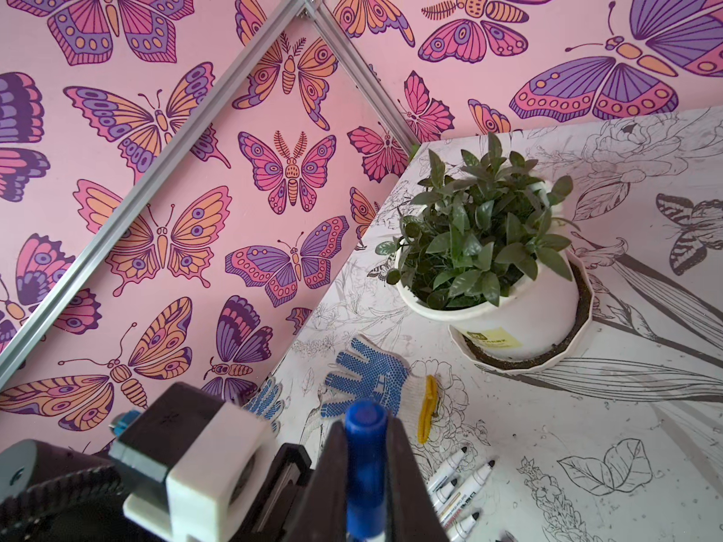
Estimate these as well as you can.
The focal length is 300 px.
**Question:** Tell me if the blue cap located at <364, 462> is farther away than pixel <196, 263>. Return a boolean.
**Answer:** False

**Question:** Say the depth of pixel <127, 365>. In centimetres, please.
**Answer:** Around 60.8 cm.

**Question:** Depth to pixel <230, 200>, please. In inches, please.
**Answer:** 24.7 in or so.

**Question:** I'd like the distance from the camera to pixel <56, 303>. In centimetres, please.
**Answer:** Around 51.5 cm.

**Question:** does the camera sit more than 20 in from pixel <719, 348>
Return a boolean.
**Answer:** False

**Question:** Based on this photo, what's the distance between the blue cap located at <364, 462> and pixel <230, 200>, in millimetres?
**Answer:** roughly 632 mm

